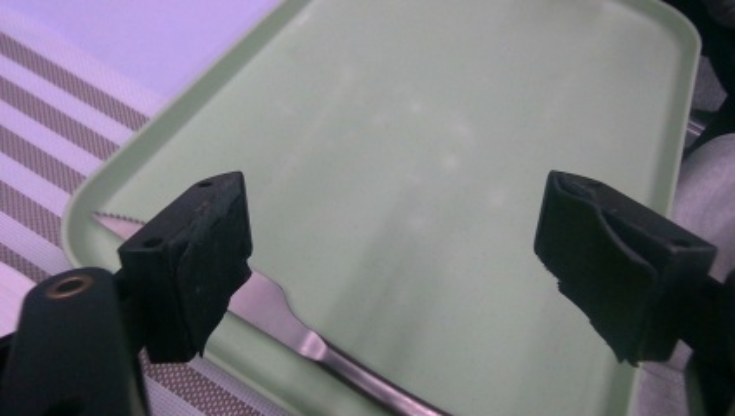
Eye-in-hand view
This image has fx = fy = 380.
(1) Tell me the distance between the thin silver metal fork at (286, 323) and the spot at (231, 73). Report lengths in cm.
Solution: That's roughly 15.2cm.
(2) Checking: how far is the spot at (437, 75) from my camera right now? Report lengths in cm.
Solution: Looks like 25.4cm.
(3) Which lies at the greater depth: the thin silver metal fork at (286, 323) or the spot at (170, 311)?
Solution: the thin silver metal fork at (286, 323)
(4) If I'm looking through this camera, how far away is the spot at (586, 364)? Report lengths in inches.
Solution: Looks like 7.0in.
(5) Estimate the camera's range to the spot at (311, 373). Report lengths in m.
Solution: It's about 0.163m away.
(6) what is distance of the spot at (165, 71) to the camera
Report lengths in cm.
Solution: The depth is 23.2cm.
